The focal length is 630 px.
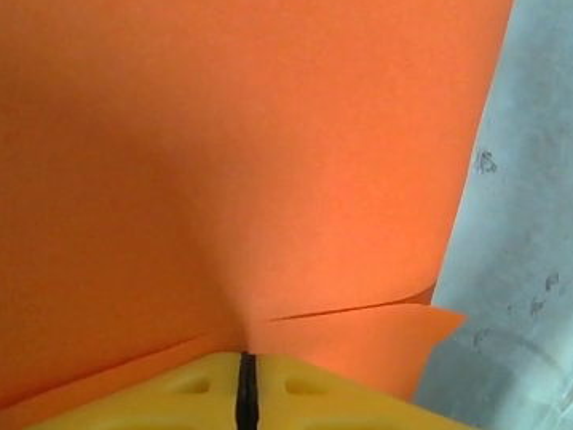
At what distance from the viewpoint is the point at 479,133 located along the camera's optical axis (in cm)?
13.5

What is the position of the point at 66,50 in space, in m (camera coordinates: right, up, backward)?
(-0.022, 0.016, -0.060)

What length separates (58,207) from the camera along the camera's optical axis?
0.215ft

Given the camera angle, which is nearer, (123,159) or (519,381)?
(123,159)

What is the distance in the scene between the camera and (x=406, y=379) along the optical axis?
0.466ft

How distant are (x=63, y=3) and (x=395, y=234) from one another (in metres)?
0.08

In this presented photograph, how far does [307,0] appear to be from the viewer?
83mm

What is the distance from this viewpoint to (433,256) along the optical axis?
0.439ft

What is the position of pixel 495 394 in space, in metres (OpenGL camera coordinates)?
(0.062, -0.053, -0.197)

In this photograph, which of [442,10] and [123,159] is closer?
[123,159]

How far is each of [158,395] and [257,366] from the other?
15mm

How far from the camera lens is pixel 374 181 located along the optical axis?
10.9 centimetres

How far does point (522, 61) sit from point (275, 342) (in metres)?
0.09

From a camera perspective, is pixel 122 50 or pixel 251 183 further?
pixel 251 183

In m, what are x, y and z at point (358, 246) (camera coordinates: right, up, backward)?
(0.012, -0.005, -0.111)

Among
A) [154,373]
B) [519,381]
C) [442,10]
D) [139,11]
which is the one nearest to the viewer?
[139,11]

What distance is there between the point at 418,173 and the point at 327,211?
0.03 m

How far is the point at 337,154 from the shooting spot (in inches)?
3.88

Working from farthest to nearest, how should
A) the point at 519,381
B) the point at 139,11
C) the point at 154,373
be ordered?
the point at 519,381, the point at 154,373, the point at 139,11

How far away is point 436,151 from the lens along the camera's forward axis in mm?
121

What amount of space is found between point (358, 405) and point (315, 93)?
1.66 inches

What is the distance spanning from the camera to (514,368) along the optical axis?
8.06 inches

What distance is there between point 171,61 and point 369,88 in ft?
0.13
